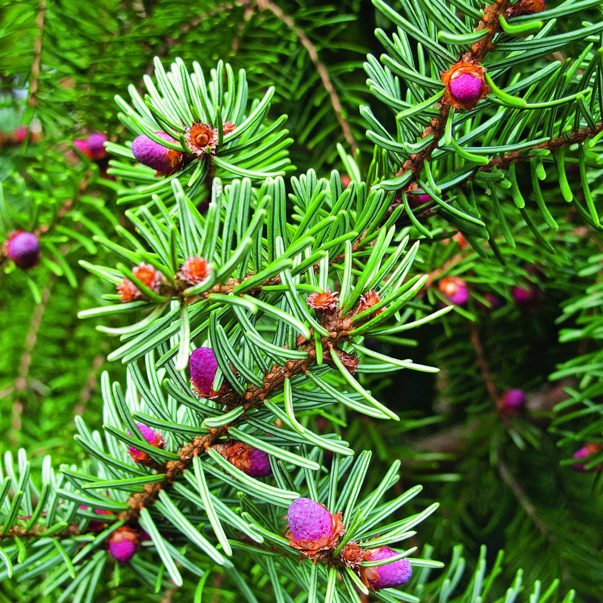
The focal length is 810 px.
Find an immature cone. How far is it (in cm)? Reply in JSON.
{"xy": [246, 458], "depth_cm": 16.2}
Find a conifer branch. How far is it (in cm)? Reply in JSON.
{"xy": [247, 404], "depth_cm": 15.5}
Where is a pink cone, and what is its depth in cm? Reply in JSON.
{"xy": [387, 570], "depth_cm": 16.1}
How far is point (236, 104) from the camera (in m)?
0.178
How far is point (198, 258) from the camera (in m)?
0.140
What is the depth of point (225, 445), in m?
0.162
